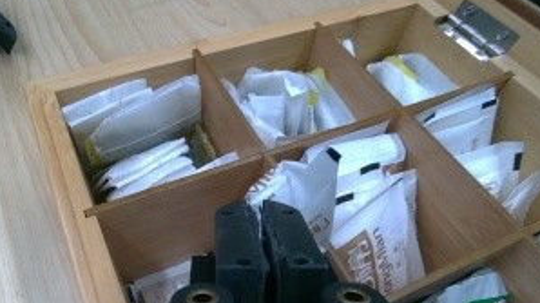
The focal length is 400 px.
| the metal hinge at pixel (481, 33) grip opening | 21 millimeters |
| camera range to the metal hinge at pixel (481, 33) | 210 millimeters |
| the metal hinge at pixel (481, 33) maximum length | 36 millimeters |
